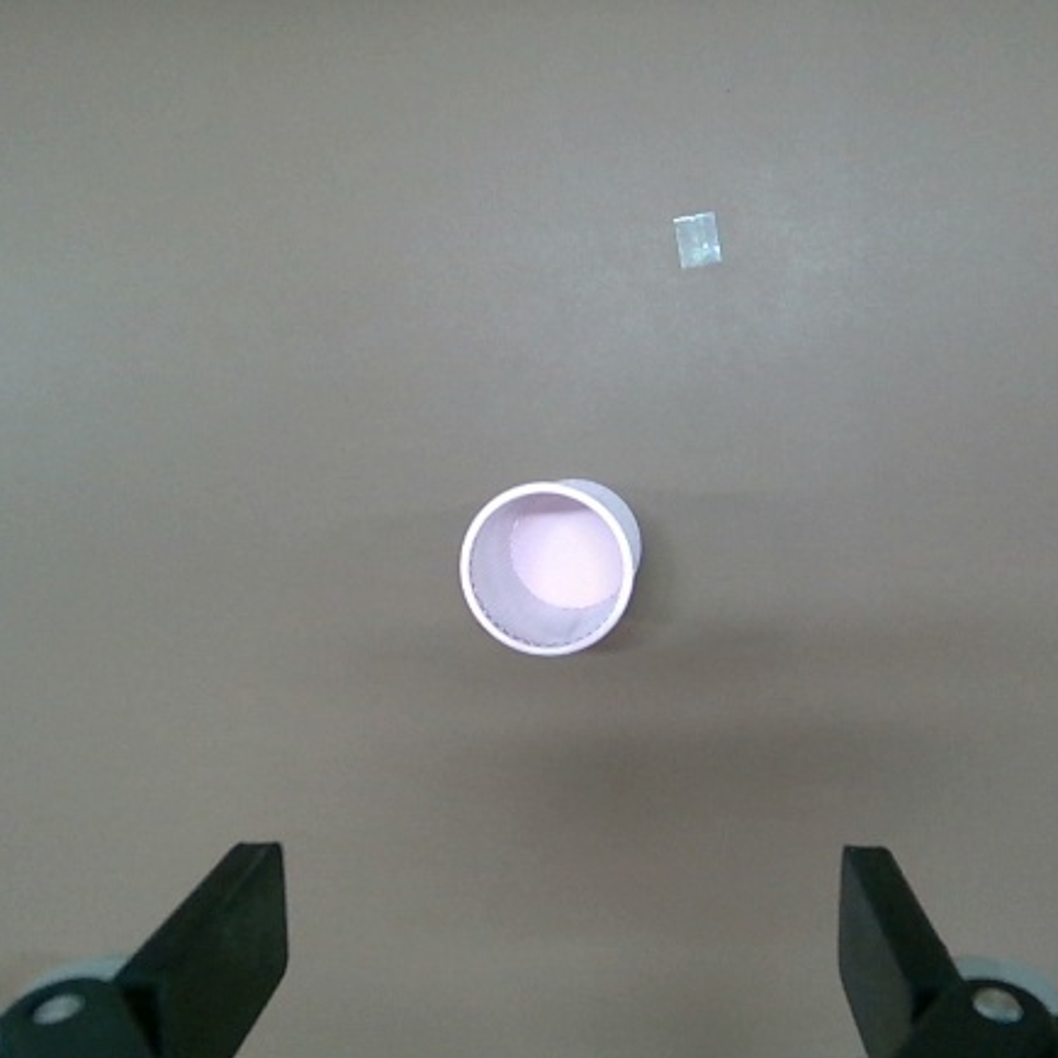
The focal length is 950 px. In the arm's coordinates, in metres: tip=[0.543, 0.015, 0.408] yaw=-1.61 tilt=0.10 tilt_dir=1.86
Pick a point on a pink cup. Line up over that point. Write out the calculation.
Pink cup: pixel (548, 570)
Going straight down, the gripper lands at: (675, 531)
Gap right in the image ≈ -0.077 m
Gap up in the image ≈ -0.022 m
Image right, in the arm's axes = (cos(yaw), sin(yaw)) = (cos(-1.61), sin(-1.61)) = (-0.039, -0.999)
Image up, in the arm's axes = (-sin(yaw), cos(yaw)) = (0.999, -0.039)
Move = gap right × image right + gap up × image up = -0.077 × (-0.039, -0.999) + (-0.022) × (0.999, -0.039) = (-0.019, 0.078) m
Goal = tip + move = (0.543, 0.015) + (-0.019, 0.078) = (0.524, 0.093) m
Length of the move = √((-0.019)² + 0.078²) = 0.080 m
Lined up to begin with (within 0.02 m)? 0.080 ≥ 0.02, so no
